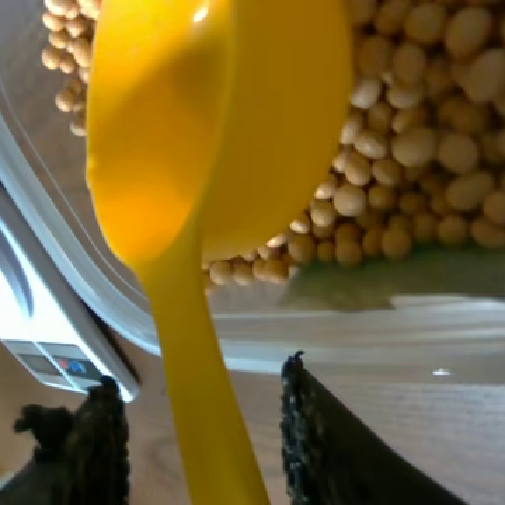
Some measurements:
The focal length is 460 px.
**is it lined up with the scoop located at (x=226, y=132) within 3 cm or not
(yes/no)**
No

